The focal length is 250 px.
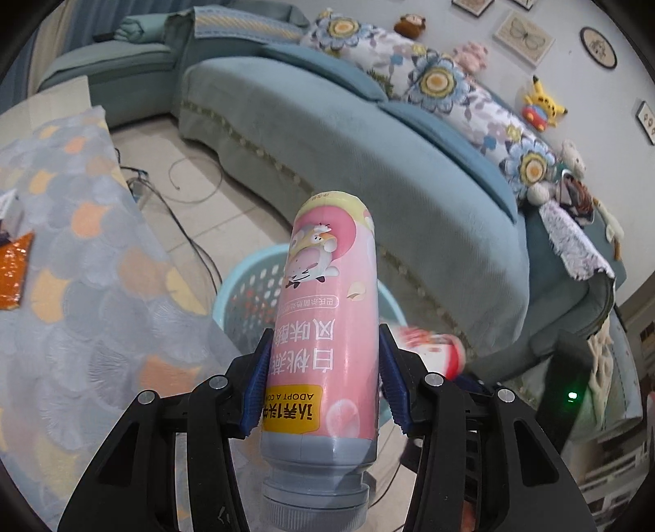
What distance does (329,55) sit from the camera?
0.88 metres

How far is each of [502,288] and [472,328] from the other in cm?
15.7

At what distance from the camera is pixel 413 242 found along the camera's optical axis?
61.8 centimetres

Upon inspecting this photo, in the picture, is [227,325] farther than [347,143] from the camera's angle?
No

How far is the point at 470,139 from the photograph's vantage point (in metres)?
0.80

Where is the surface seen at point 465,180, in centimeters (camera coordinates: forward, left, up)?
(68.4, -44.0, 29.2)

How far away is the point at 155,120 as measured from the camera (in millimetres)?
918

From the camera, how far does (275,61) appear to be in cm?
79.2

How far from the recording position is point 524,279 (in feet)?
1.76

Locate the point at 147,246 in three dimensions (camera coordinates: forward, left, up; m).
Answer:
(0.184, 0.162, 0.022)

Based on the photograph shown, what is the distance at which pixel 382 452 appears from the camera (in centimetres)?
52.3

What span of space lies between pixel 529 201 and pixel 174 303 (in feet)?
4.09

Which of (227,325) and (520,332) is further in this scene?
(520,332)

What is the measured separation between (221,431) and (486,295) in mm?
667

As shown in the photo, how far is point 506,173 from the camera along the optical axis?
0.79 m

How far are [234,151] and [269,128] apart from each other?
0.19 metres

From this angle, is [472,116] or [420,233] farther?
[472,116]

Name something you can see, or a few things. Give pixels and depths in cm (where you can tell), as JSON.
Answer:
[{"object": "pink drink bottle", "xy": [327, 311], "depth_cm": 9.5}, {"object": "cup", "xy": [429, 348]}, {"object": "curved teal sofa", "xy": [327, 135], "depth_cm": 58.2}, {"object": "light blue perforated basket", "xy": [245, 286], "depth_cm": 32.1}]
